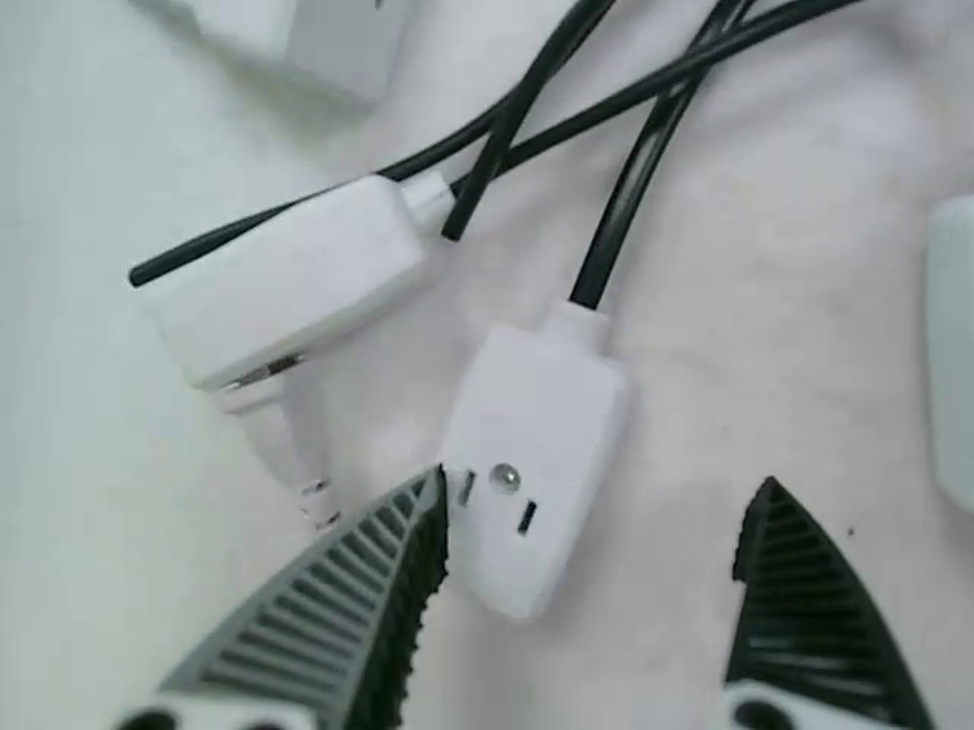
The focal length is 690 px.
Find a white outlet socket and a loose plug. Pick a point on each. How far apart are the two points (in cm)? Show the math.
White outlet socket: pixel (531, 440), depth ≈ 11.8 cm
Loose plug: pixel (289, 282), depth ≈ 11.8 cm
Offset across the image ≈ 5.0 cm
Depth offset = 11.8 − 11.8 = 0.0 cm
Distance = √(offset across the image² + depth offset²) = √(5.0² + 0.0²) = 5.0 cm
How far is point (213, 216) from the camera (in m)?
0.153
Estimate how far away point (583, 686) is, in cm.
14.2
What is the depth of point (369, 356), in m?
0.147
